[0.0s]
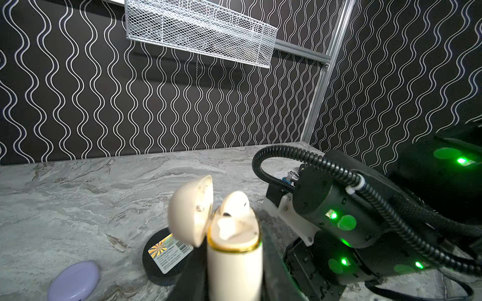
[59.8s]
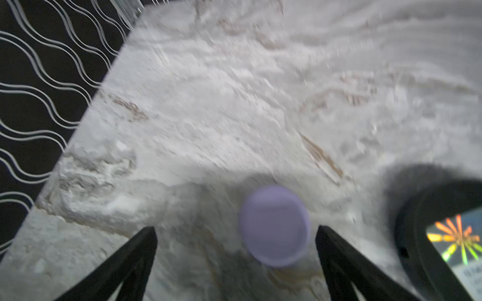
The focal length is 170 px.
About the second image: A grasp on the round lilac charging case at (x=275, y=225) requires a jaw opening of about 5.0 centimeters.
